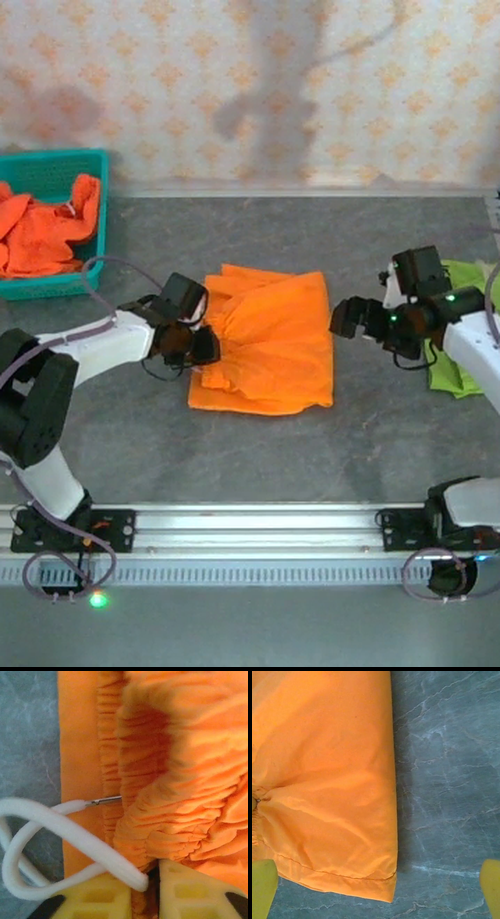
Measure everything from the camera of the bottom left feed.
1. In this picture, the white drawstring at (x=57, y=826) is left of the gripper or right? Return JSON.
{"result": "left"}
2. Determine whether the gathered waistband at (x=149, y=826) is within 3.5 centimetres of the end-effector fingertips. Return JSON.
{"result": true}
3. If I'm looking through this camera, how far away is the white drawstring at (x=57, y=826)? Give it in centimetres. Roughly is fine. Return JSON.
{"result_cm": 8}
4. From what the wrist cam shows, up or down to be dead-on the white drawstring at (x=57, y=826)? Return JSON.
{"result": "up"}
